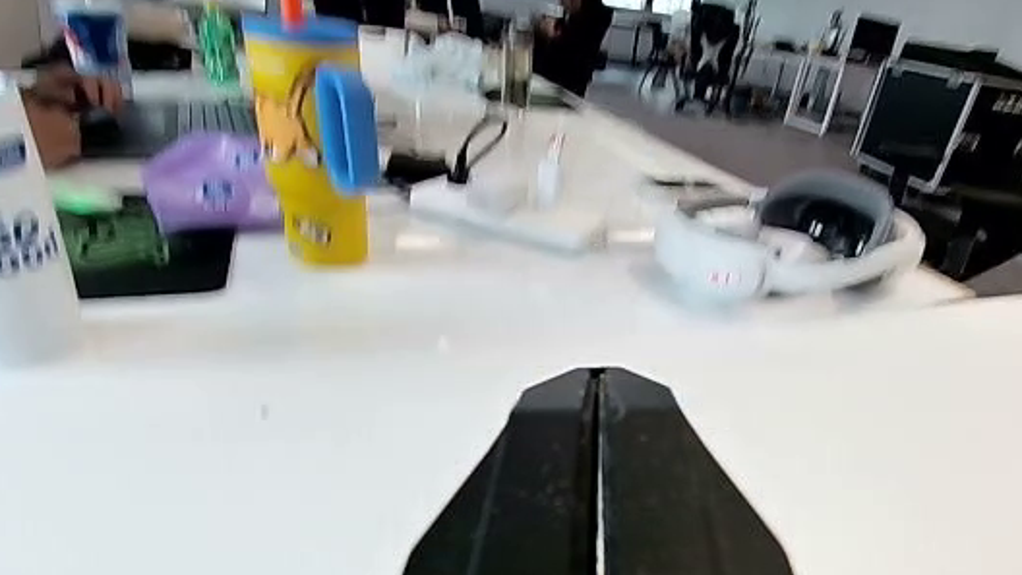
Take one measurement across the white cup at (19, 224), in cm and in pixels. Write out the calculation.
Actual size: about 15.4 cm
Edges: (19, 99), (19, 364)
Size in the image = 364 - 99 = 265 px
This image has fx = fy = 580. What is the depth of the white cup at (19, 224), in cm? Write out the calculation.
Depth = focal length * actual size / size in the image = 580 * 15.4 / 265 = 33.7 cm
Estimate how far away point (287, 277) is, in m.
0.51
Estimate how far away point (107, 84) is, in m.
0.78
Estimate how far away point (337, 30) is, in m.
0.46
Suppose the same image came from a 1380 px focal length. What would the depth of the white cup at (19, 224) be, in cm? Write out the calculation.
Depth = focal length * actual size / size in the image = 1380 * 15.4 / 265 = 80.2 cm
